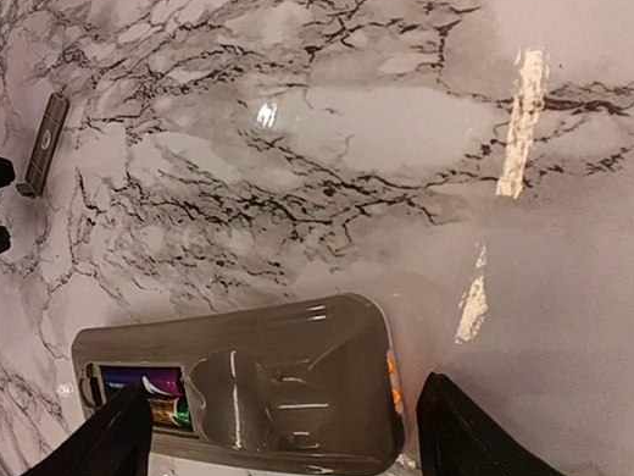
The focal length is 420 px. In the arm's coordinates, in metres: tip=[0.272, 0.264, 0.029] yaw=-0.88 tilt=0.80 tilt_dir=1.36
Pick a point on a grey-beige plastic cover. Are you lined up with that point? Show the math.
Grey-beige plastic cover: at (288, 382)
Spot straight below the gripper: (287, 402)
Error right in the image ~ 0.000 m
Error up in the image ~ 0.005 m
Image right, in the arm's axes = (cos(yaw), sin(yaw)) = (cos(-0.88), sin(-0.88)) = (0.637, -0.771)
Image up, in the arm's axes = (-sin(yaw), cos(yaw)) = (0.771, 0.637)
Move = error right * image right + error up * image up = 0.000 * (0.637, -0.771) + 0.005 * (0.771, 0.637) = (0.004, 0.003) m
Target = tip + move = (0.272, 0.264) + (0.004, 0.003) = (0.276, 0.267) m
Distance to move = sqrt(0.004**2 + 0.003**2) = 0.005 m
Lined up (within 0.02 m)? 0.005 < 0.02, so yes
